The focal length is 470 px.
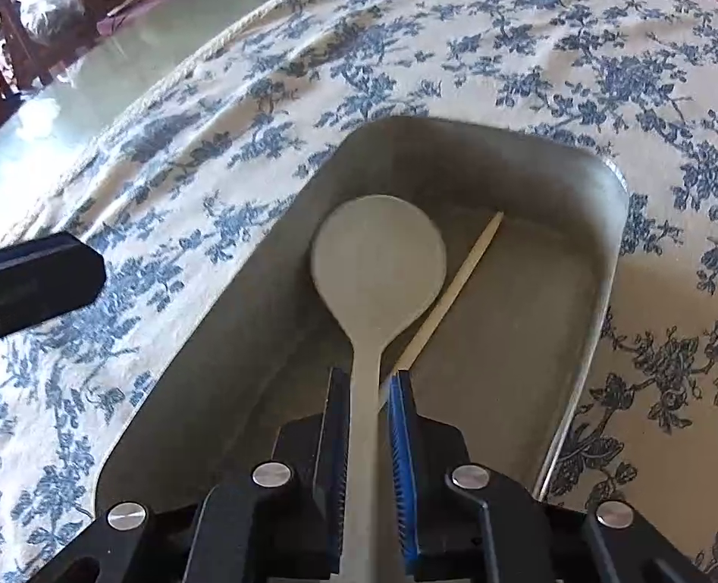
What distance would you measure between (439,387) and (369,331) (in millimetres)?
36

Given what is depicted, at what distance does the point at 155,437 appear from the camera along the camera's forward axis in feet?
0.481

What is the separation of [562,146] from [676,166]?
0.115 meters

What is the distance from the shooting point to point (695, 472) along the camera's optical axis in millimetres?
134

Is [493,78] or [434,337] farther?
[493,78]

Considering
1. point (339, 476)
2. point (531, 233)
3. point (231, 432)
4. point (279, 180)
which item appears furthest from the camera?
point (279, 180)

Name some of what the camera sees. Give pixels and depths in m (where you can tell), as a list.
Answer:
- metal tray [597, 290]: 0.183 m
- glass-topped table [126, 40]
- white rice spoon [377, 267]: 0.193 m

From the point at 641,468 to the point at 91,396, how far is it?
0.254 meters

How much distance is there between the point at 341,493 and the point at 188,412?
0.098 metres

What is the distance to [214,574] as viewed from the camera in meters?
0.057

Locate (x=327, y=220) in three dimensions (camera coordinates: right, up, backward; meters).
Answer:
(-0.013, 0.030, -0.199)

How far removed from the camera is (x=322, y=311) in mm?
211

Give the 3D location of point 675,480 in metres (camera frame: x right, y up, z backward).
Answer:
(0.118, -0.073, -0.136)

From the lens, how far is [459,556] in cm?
6.7

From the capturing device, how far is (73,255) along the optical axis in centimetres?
11.3

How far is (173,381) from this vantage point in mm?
150

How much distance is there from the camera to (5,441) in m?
0.207

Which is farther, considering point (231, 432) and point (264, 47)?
point (264, 47)
